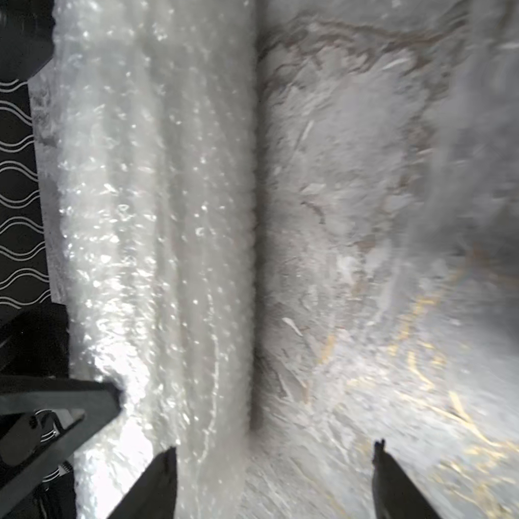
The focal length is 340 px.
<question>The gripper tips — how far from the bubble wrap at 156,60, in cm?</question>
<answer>15.1 centimetres</answer>
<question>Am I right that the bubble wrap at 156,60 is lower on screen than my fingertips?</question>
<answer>no</answer>
